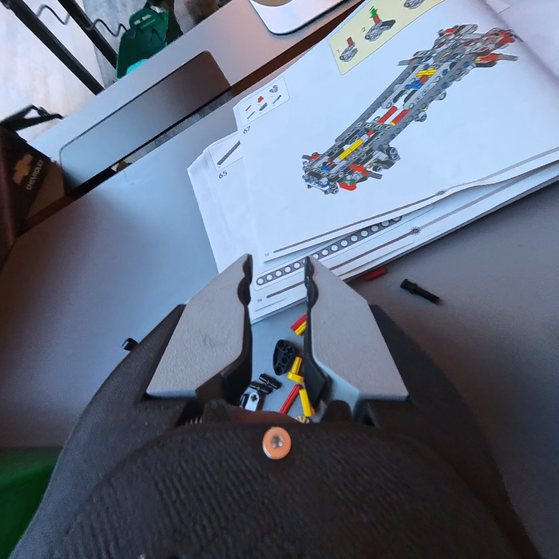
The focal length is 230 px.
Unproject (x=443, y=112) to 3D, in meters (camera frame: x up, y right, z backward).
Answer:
(0.119, 0.117, -0.167)

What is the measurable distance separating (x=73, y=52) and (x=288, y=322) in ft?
10.192

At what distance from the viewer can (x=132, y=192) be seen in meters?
0.272

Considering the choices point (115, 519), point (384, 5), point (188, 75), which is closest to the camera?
point (115, 519)

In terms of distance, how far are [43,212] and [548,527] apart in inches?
20.99

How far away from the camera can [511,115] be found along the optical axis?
0.148 m

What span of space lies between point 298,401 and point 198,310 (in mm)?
114

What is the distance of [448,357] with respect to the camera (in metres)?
0.150

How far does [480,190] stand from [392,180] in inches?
2.15

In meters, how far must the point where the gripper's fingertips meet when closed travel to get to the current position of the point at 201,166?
0.168

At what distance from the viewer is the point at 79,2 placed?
2190 millimetres

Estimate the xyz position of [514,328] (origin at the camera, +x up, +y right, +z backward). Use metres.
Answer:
(-0.030, 0.145, -0.145)

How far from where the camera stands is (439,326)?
15.6 cm

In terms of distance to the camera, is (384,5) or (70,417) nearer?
(384,5)

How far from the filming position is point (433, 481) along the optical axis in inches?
1.75

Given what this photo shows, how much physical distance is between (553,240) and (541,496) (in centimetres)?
14.7

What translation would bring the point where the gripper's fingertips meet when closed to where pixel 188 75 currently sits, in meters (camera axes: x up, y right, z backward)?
(0.252, -0.119, -0.155)

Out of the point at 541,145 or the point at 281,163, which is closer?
the point at 541,145

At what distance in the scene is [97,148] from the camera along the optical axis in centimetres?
31.7

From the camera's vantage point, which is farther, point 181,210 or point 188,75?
point 188,75

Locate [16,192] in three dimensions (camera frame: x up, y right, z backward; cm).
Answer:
(11.2, -33.8, -30.2)

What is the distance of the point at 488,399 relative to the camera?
0.456 feet

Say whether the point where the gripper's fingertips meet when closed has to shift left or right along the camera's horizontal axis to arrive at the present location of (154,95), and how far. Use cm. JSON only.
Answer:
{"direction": "left", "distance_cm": 16.7}

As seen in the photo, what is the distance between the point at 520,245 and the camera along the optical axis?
15.6 centimetres

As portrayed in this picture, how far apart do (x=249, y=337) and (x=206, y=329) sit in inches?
0.63

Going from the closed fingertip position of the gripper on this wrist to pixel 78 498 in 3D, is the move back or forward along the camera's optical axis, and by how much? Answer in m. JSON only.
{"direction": "back", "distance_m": 0.107}

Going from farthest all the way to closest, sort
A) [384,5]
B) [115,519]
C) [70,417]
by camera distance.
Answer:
[70,417] → [384,5] → [115,519]
